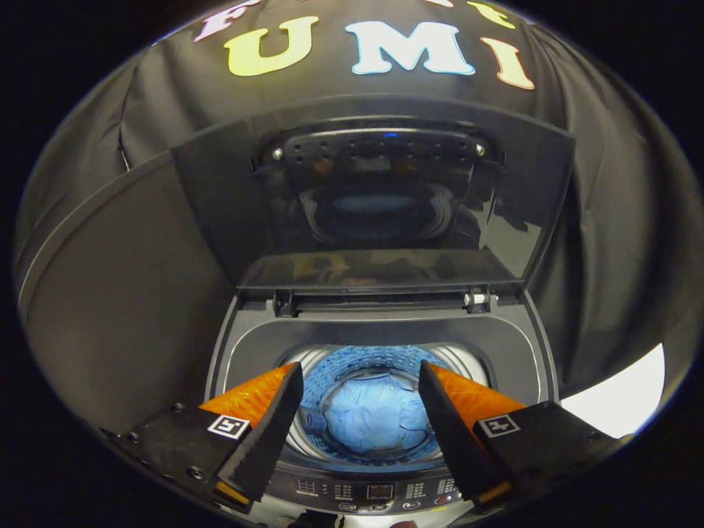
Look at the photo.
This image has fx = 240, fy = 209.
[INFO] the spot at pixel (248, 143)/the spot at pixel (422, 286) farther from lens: The spot at pixel (422, 286).
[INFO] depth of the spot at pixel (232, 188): 17.8 centimetres.
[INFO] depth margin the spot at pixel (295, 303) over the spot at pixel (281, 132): 13.3 centimetres.
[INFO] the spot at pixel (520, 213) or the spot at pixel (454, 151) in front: The spot at pixel (454, 151).
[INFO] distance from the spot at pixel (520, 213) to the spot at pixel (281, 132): 21.1 centimetres.
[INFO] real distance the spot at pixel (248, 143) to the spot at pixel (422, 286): 22.5 centimetres.
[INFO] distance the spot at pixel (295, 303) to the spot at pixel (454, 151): 24.2 centimetres.
